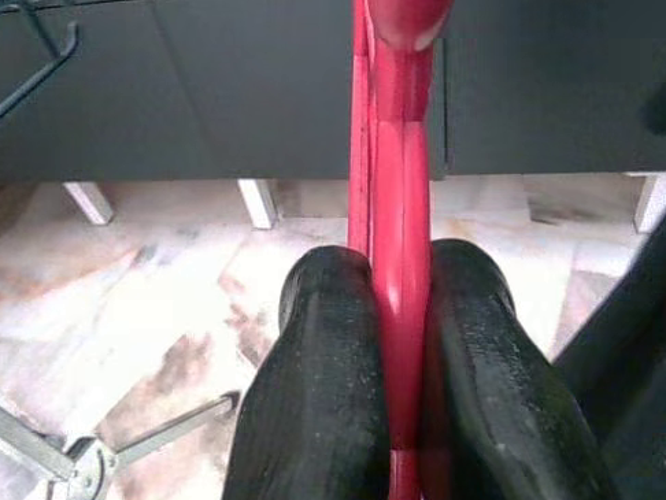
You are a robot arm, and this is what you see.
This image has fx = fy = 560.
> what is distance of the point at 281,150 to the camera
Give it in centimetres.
approximately 87.7 centimetres
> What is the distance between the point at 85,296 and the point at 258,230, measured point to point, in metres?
approximately 0.372 metres
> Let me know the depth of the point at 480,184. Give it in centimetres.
approximately 113.1 centimetres
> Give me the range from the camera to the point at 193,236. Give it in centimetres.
approximately 118.1 centimetres
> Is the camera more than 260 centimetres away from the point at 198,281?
no
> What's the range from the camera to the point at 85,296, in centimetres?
approximately 112.8 centimetres
